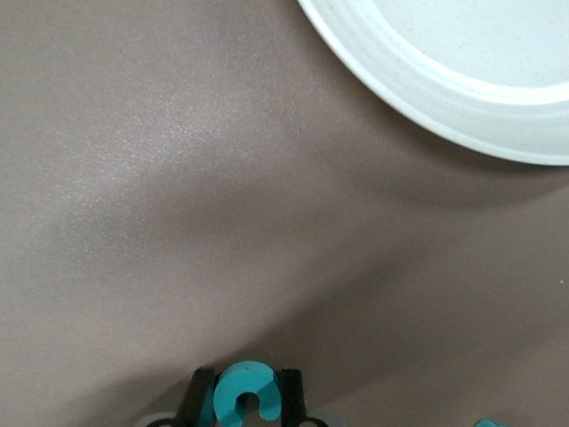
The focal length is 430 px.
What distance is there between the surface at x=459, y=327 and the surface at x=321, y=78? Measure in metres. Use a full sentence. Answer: From the surface at x=459, y=327 to the surface at x=321, y=78 it is 0.105 m.
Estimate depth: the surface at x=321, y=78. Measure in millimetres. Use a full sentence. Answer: Looking through the camera, the surface at x=321, y=78 is about 151 mm away.
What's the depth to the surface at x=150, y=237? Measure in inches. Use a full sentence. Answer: Along the camera's viewing axis, the surface at x=150, y=237 is 5.8 in out.
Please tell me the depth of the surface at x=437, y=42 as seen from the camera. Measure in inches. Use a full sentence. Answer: The surface at x=437, y=42 sits 5.8 in from the camera.
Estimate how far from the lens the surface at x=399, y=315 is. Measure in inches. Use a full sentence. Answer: In this image, the depth of the surface at x=399, y=315 is roughly 6.3 in.
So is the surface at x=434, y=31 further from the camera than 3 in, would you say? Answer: yes
